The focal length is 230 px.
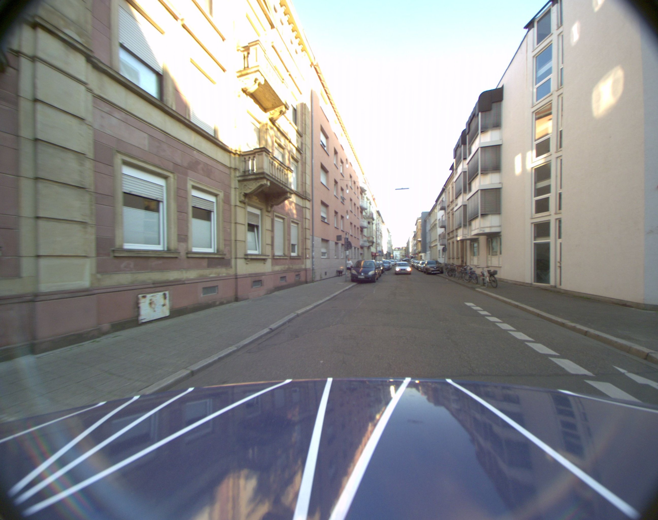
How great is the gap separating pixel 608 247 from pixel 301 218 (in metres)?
12.4

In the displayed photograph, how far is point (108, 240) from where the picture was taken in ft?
15.0

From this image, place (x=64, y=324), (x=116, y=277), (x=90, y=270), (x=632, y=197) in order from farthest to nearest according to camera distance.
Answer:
(x=632, y=197) → (x=116, y=277) → (x=90, y=270) → (x=64, y=324)

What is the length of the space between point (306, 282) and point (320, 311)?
231 inches

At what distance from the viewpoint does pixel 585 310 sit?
7132 mm

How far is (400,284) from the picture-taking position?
1554 cm

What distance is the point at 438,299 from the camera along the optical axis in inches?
393

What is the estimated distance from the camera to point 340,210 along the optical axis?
21517 mm

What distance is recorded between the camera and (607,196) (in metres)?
7.45

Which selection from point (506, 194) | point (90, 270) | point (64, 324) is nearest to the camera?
point (64, 324)

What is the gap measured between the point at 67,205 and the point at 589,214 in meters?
14.2

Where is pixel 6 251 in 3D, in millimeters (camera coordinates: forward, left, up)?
(3403, 4768, 162)

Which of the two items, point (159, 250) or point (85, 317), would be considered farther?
point (159, 250)

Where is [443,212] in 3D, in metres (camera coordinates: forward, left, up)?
(36.83, -18.04, 7.89)

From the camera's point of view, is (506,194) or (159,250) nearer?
(159,250)

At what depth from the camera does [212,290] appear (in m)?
6.96

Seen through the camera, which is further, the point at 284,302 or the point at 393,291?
the point at 393,291

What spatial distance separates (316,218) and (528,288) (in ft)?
41.5

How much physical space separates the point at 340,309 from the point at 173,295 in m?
4.83

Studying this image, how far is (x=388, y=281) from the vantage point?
17.8 metres

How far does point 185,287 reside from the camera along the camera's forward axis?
242 inches

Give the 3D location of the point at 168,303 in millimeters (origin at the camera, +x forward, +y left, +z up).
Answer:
(5646, 3948, -1006)

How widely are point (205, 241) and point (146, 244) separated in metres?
1.80
